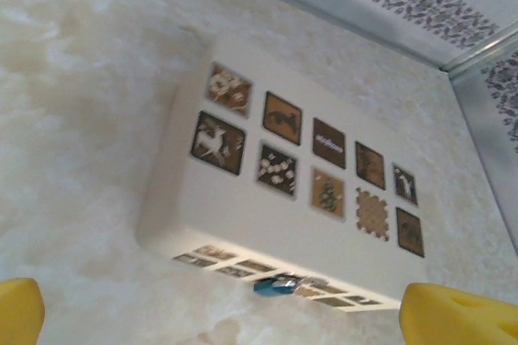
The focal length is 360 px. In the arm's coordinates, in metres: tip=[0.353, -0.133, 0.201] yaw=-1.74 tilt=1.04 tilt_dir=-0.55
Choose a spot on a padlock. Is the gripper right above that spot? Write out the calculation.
Padlock: at (278, 285)
Where the gripper would land: (69, 330)
Offset right in the picture: about 0.143 m
Offset up in the picture: about 0.036 m
Picture right, in the arm's axes = (cos(yaw), sin(yaw)) = (cos(-1.74), sin(-1.74)) = (-0.168, -0.986)
Picture up, in the arm's axes = (-sin(yaw), cos(yaw)) = (0.986, -0.168)
Move = offset right * picture right + offset up * picture up = 0.143 * (-0.168, -0.986) + 0.036 * (0.986, -0.168) = (0.011, -0.147) m
Goal = tip + move = (0.353, -0.133) + (0.011, -0.147) = (0.364, -0.280) m
Length of the move = sqrt(0.011^2 + (-0.147)^2) = 0.147 m
Lined up (within 0.02 m)? 0.147 >= 0.02, so no
